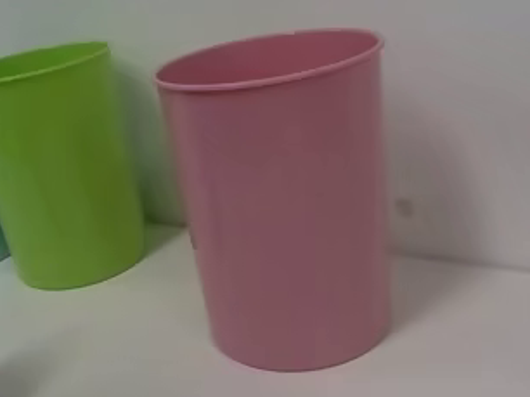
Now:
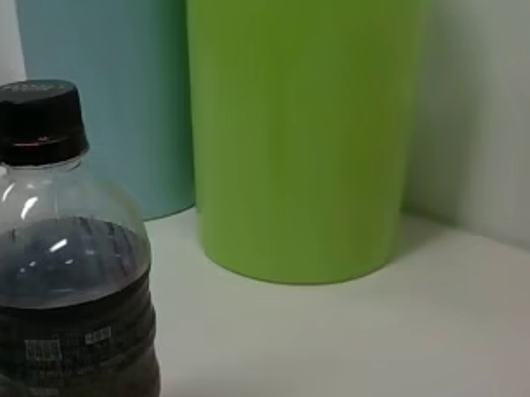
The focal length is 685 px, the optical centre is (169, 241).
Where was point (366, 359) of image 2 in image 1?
[113, 321]
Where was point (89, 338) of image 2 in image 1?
out of view
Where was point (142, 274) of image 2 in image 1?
out of view
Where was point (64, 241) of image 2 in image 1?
out of view
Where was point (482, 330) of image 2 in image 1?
[186, 288]
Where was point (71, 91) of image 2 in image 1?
out of view
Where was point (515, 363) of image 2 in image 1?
[200, 303]
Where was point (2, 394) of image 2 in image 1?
out of view
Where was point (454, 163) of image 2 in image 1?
[176, 186]
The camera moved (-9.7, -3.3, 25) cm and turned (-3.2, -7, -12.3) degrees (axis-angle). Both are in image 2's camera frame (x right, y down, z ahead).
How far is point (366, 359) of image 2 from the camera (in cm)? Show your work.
Match in image 1: (113, 321)
Lens distortion: small
Corrected for the turn = (113, 321) rotated by (3.2, 7, 12.3) degrees = (185, 278)
Shift in x = 185 - 366 = -181 px
Pixels from centre = 185 - 169 = 16 px
Depth = (focal length * move right - pixels from centre * move ahead) / shift = (685 * (-9.7) - 16 * 25) / (-181) = (-6644.5 - 400) / (-181) = -7044.5 / (-181) = 38.9 cm
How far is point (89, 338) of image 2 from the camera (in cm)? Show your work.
Match in image 1: out of view, so can't triangulate
Depth by eye ~ 23.2 cm
